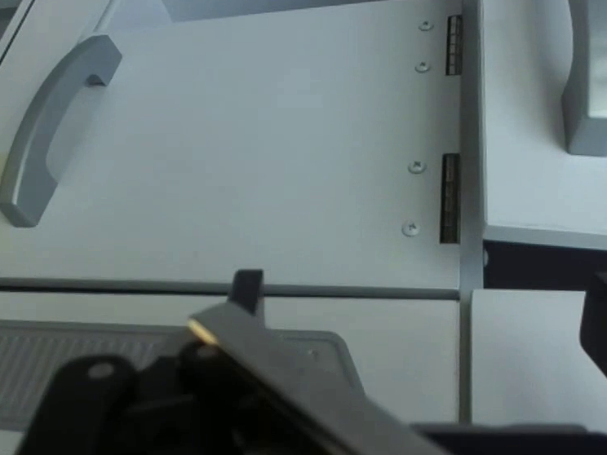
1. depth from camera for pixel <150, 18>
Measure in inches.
18.7 inches
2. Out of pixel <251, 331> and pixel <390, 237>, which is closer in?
pixel <251, 331>
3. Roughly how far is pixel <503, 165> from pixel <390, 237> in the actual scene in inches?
2.2 inches
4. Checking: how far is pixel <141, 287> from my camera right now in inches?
11.2 inches
